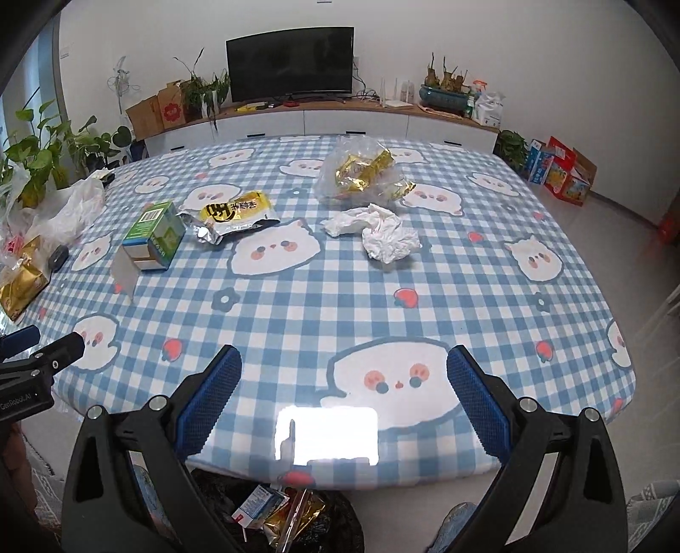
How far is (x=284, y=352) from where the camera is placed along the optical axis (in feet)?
0.668

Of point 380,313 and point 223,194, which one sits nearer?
point 380,313

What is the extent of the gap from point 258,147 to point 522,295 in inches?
21.40

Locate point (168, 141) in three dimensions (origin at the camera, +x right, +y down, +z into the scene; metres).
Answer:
(-1.152, -0.873, 1.237)

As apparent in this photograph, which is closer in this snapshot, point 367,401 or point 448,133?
point 367,401

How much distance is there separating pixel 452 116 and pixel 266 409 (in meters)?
1.603

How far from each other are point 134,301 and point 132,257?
0.174 feet

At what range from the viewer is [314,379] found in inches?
7.45

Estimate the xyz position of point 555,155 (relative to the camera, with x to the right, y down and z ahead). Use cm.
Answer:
(157.8, -92.1, 134.4)

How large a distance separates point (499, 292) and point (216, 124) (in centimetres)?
161.2

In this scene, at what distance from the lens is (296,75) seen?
1.139 m

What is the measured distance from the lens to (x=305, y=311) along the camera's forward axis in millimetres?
231

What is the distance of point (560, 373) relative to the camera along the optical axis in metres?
0.183

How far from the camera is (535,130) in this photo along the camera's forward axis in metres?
1.351

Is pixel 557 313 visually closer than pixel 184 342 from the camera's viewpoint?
No

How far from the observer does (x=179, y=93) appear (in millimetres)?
999

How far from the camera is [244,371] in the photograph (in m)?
0.190

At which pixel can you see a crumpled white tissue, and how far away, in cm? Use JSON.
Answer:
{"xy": [383, 232], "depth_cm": 27.7}
